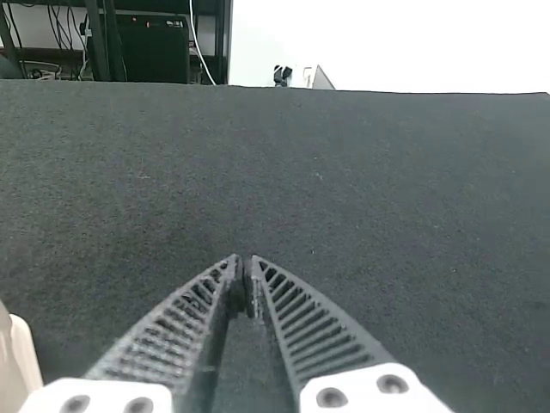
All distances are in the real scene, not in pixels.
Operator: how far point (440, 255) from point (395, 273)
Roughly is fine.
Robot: approximately 4 cm
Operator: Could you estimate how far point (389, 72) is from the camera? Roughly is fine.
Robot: approximately 125 cm
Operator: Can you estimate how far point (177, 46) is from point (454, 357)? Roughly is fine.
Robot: approximately 159 cm
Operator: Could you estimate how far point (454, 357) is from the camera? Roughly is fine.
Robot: approximately 23 cm
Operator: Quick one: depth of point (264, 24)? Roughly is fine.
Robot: approximately 154 cm
